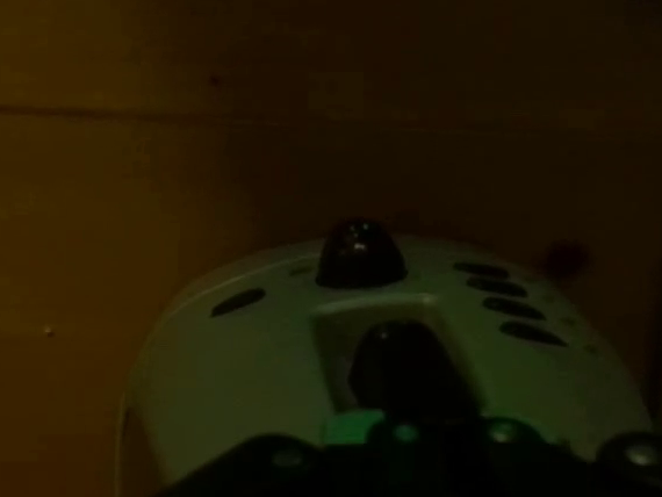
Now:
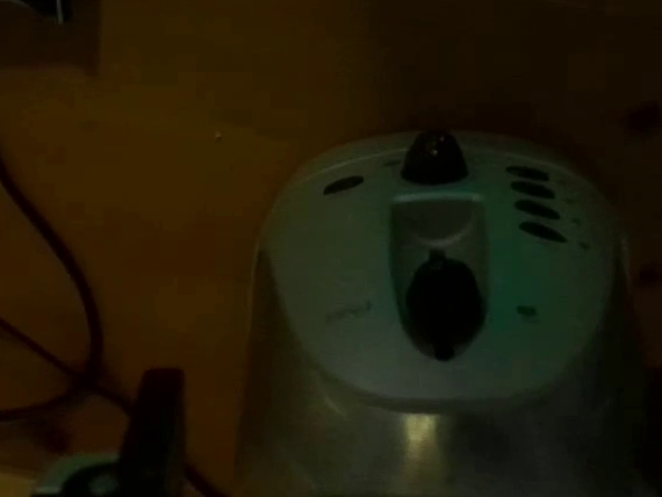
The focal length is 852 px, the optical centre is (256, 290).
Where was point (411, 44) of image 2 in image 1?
[280, 194]
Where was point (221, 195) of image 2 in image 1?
[60, 407]
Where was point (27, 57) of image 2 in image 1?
out of view
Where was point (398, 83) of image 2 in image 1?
[270, 242]
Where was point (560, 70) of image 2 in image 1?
[461, 210]
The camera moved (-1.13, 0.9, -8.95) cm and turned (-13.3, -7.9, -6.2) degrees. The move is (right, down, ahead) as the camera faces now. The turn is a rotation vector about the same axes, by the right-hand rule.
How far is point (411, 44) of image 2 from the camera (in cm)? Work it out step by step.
In image 1: (280, 194)
Lens distortion: small
Without the rotation = (280, 194) rotated by (13.3, 7.9, 6.2) degrees = (426, -8)
Disparity in y = -8 - 44 = -52 px
Pixels from centre = -8 - 290 = -298 px
Depth = (focal length × move down - pixels from centre × move ahead) / disparity = (852 × 0.9 - (-298) × (-8.95)) / (-52) = (766.8 - 2667.1) / (-52) = -1900.3 / (-52) = 36.5 cm
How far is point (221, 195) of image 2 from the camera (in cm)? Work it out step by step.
In image 1: (60, 407)
Lens distortion: small
Without the rotation = (60, 407) rotated by (13.3, 7.9, 6.2) degrees = (181, 193)
Disparity in x = 181 - 221 = -40 px
Pixels from centre = 181 - 256 = -75 px
Depth = (focal length × move right - pixels from centre × move ahead) / disparity = (852 × (-1.13) - (-75) × (-8.95)) / (-40) = (-962.76 - 671.25) / (-40) = -1634.01 / (-40) = 40.9 cm
